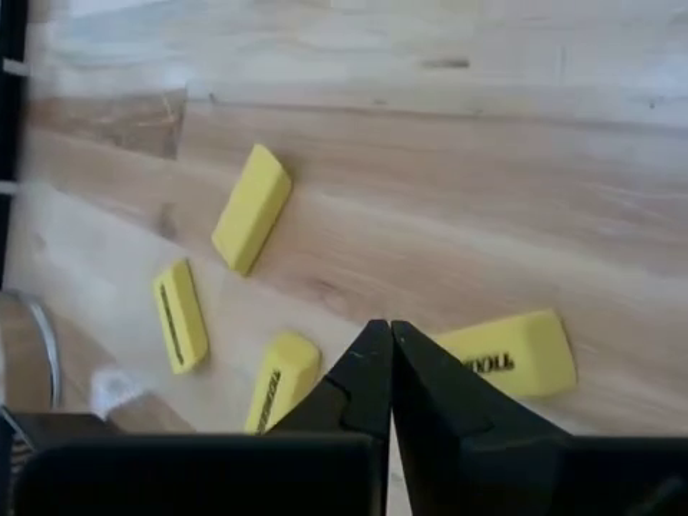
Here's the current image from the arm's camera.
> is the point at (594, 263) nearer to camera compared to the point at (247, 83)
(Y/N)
Y
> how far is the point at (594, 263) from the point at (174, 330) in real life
0.193 metres
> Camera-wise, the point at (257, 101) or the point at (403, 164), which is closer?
The point at (403, 164)
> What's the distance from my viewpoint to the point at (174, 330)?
0.236 metres
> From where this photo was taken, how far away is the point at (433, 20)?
0.152 metres
